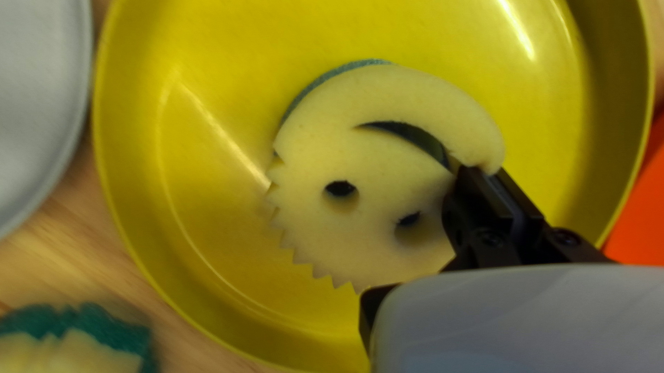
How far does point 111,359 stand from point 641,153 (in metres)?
0.29

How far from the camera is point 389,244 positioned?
0.17m

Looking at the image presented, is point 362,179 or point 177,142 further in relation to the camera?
point 177,142

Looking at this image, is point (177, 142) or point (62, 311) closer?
point (177, 142)

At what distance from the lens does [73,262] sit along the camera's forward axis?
19.4 centimetres

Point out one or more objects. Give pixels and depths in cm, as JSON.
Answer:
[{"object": "sponge", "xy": [311, 165], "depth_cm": 14.7}]

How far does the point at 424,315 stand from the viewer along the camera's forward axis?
0.232 ft

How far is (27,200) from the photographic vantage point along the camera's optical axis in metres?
0.16

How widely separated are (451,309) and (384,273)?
10.2cm

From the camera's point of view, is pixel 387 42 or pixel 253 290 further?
pixel 253 290

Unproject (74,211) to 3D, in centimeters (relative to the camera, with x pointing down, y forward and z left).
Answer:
(0.8, 18.3, 12.8)

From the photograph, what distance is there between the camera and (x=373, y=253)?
6.60 inches

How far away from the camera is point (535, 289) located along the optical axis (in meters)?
0.07

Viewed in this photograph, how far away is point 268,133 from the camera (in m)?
0.18

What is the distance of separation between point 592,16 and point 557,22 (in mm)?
15

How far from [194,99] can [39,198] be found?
76 millimetres

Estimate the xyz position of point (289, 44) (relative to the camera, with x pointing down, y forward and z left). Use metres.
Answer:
(-0.066, 0.162, 0.019)

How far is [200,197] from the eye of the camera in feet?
0.60
